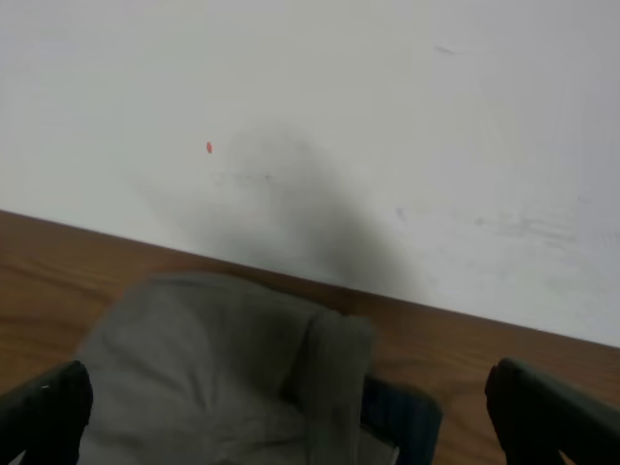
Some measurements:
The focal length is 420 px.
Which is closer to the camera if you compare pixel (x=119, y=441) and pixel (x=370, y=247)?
Pixel (x=119, y=441)
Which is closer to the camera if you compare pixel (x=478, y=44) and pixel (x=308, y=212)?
Pixel (x=478, y=44)
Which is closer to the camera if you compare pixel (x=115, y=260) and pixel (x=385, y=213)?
Pixel (x=385, y=213)
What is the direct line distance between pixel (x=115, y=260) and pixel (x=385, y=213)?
~12.6 inches
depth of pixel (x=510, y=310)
~17.7 inches
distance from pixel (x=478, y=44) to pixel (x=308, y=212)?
~8.0 inches
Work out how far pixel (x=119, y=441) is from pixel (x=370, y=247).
~10.7 inches
